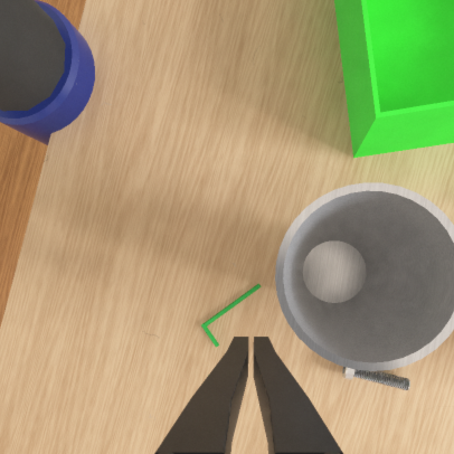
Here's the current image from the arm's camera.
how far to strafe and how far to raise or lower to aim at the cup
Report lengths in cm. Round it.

Right 8cm; up 3cm.

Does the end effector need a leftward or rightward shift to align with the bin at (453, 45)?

Right.

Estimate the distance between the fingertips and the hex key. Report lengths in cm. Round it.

6cm.

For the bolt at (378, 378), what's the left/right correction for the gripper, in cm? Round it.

Right 8cm.

